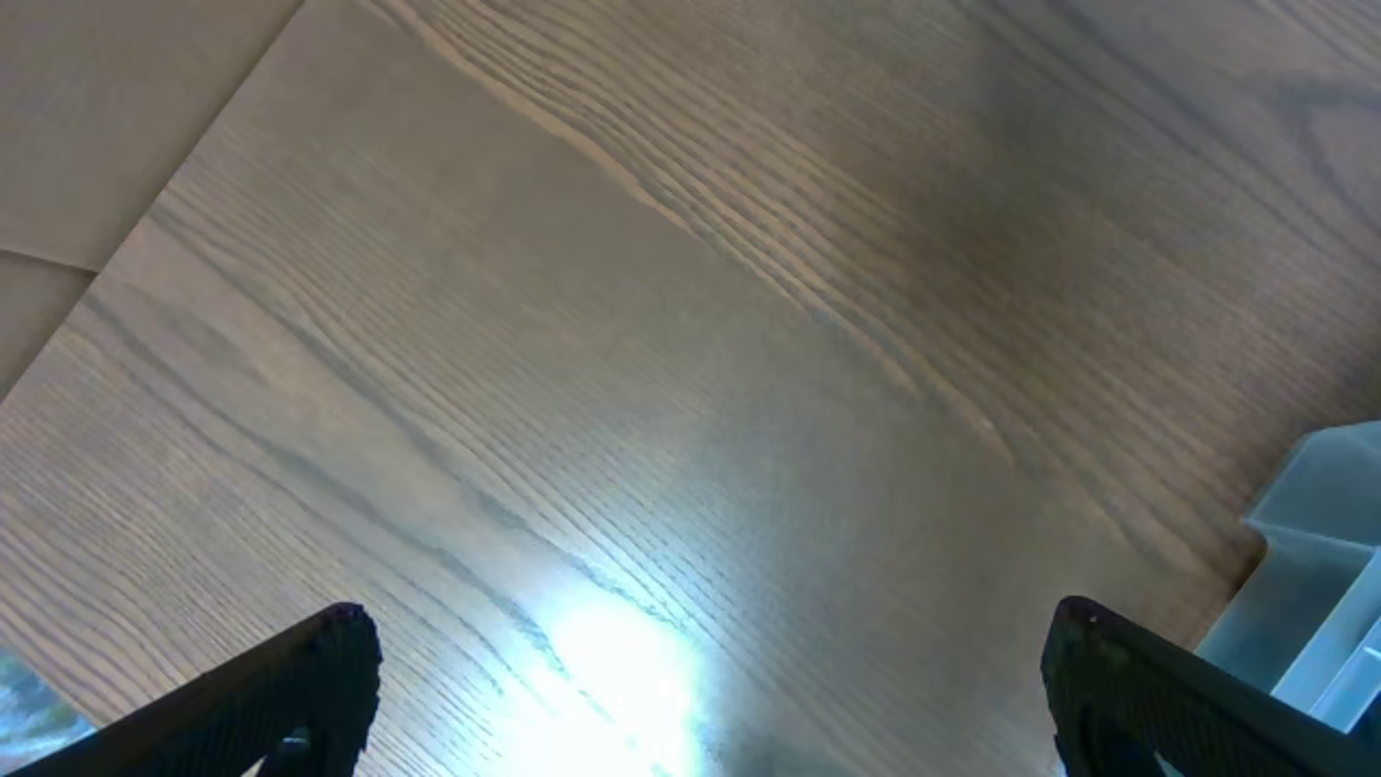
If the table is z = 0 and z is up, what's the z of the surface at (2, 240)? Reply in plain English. It's 4.8 centimeters up.
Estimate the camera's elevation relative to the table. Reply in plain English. It's 39.7 centimeters up.
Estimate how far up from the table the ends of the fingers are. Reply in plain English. I'd estimate 29.9 centimeters.
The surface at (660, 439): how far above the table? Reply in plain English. It's 0.0 centimeters up.
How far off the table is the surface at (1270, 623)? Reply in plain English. Its height is 2.6 centimeters.
